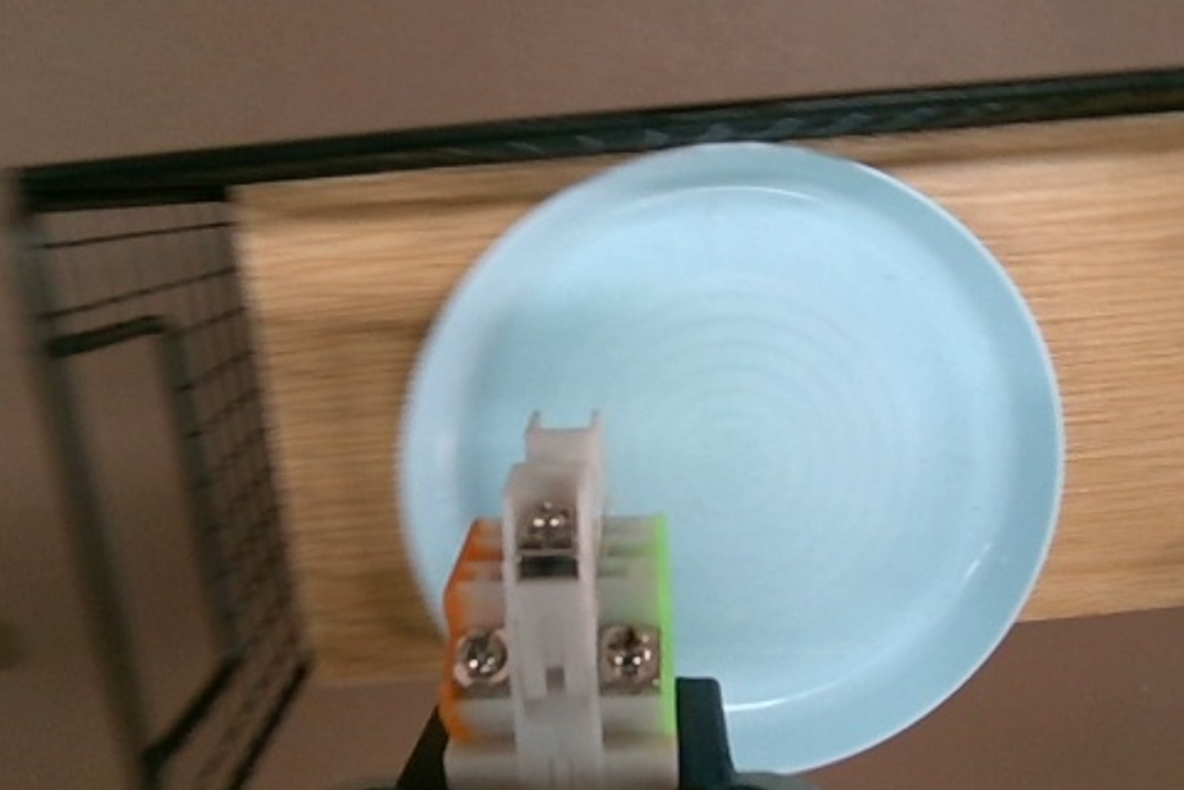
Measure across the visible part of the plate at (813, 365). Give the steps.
Actual size ≈ 18.4 cm
Edges: (452, 297), (1035, 577)
Size in the image = √((1035 - 452)² + (577 - 297)²) = 647 px
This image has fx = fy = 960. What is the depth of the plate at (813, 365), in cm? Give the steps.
Distance from the camera = focal length × actual size / size in the image = 960 × 18.4 / 647 = 27.3 cm
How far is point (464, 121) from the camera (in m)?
0.415
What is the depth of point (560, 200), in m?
0.245
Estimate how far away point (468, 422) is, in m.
0.270
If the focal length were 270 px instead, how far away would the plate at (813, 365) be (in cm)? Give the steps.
Distance from the camera = focal length × actual size / size in the image = 270 × 18.4 / 647 = 7.7 cm
